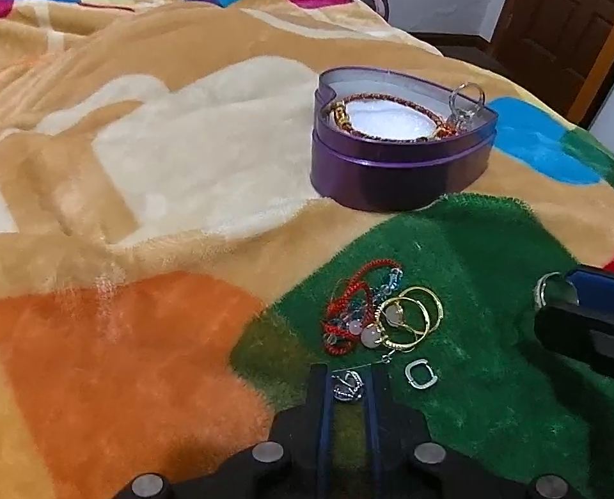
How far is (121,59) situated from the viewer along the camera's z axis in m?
0.238

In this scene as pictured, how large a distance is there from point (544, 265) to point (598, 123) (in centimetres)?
118.7

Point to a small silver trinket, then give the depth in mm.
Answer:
[348, 386], 117 mm

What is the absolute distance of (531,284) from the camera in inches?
5.68

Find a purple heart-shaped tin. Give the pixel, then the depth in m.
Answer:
(402, 167), 0.155 m

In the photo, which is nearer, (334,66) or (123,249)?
(123,249)

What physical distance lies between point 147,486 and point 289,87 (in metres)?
0.242

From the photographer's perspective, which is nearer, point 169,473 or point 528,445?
point 169,473

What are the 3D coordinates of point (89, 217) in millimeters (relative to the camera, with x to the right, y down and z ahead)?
(-103, -16, 166)

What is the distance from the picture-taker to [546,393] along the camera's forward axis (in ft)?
0.374

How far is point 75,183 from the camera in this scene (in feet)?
0.576

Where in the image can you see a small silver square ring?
(421, 375)

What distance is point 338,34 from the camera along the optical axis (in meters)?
0.305

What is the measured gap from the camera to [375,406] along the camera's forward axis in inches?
3.69

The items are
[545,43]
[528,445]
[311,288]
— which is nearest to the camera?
[528,445]

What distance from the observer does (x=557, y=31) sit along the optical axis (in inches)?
55.36

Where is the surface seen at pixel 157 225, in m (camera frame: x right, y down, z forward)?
(-0.066, -0.011, 0.165)

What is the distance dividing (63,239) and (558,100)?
2.078 m

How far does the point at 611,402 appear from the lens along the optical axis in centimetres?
10.9

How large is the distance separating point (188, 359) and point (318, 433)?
0.166 ft
